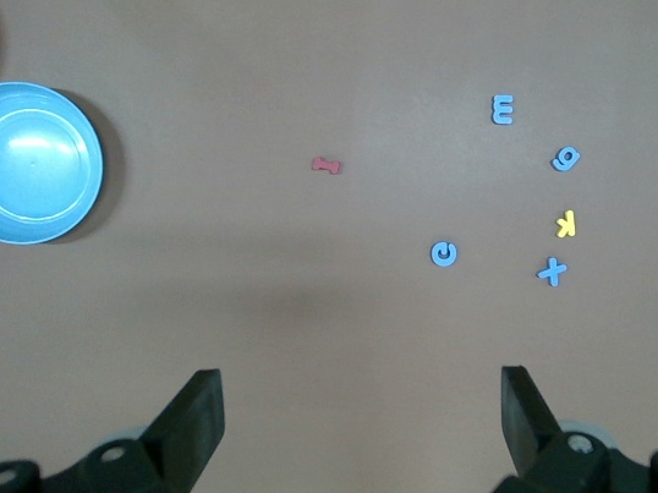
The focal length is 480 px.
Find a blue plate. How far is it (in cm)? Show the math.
Location: (50, 147)
Endpoints: (51, 91), (51, 239)
Size in the image = 239 - 91 = 148 px
True size ≈ 18.2 cm
Distance = focal length × true size / size in the image = 480 × 18.2 / 148 = 59.0 cm
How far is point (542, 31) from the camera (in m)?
0.603
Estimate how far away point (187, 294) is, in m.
0.615
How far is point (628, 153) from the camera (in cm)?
61.4
